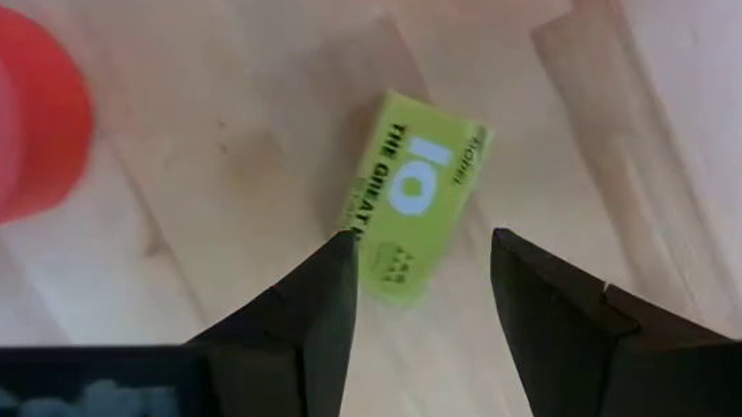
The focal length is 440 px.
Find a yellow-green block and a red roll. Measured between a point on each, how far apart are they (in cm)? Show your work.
Yellow-green block: at (415, 214), depth ≈ 11.8 cm
Red roll: at (15, 114), depth ≈ 10.1 cm
Offset across the image ≈ 9.6 cm
Depth offset = 11.8 - 10.1 = 1.7 cm
Total distance = √(offset across the image² + depth offset²) = √(9.6² + 1.7²) = 9.7 cm
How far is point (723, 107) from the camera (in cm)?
11.9
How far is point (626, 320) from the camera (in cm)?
6.1
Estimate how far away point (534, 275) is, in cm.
7.9
